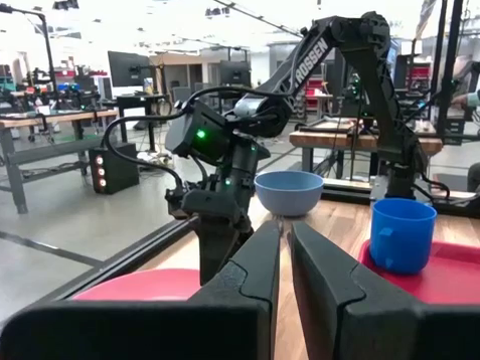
How long is the blue cup @ 393,255, as best you can tell, in inches? Answer: 4.5 inches
Can you estimate how far the blue cup @ 393,255 is from the pale blue bowl @ 295,198, in inches? Answer: 9.6 inches
Given the pale blue bowl @ 295,198 and the blue cup @ 393,255, return the one farther from the camera. Answer: the pale blue bowl
